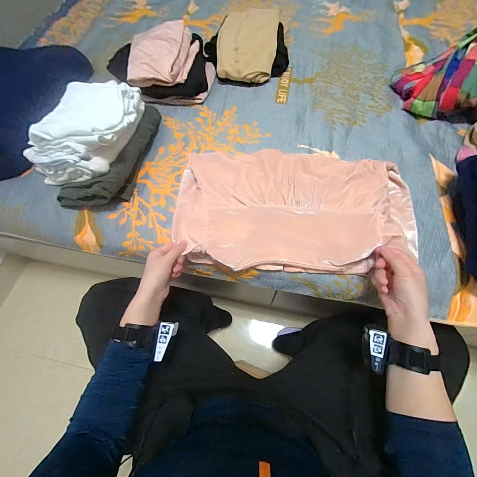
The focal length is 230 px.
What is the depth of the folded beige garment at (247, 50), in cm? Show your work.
Opposite edges: (249, 9), (248, 83)
True size: about 23.5 cm
Size in the image = sqrt((249 - 248)^2 + (83 - 9)^2) = 74 px
Distance = focal length * true size / size in the image = 230 * 23.5 / 74 = 73.0 cm
